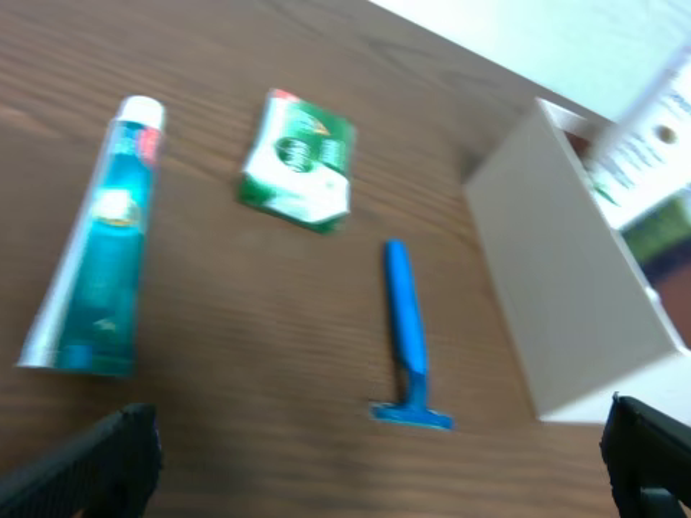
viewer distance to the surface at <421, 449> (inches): 8.7
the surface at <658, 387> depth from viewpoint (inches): 8.9
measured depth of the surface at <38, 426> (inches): 6.5
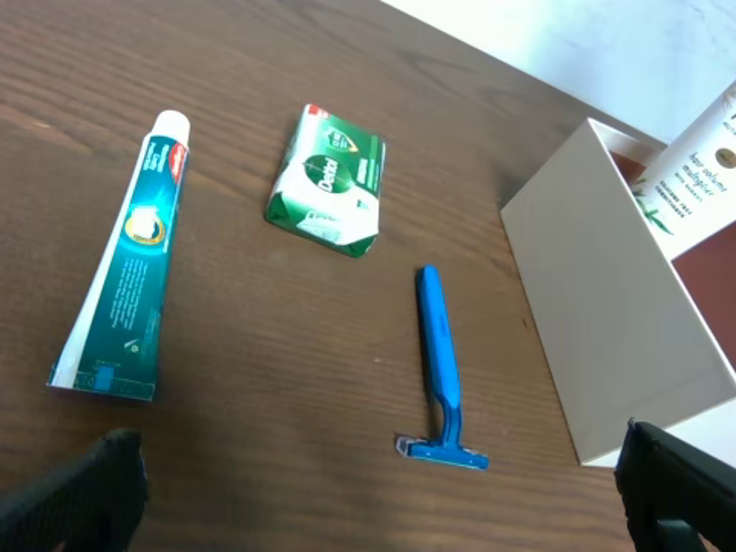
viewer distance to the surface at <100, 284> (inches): 7.4
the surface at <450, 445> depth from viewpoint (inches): 8.6
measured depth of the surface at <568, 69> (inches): 23.5
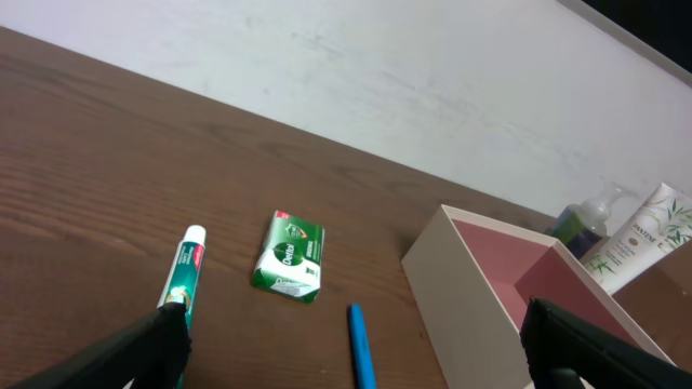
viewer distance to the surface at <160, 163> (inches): 15.2
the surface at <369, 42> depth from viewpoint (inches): 21.7
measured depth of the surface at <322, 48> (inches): 21.5
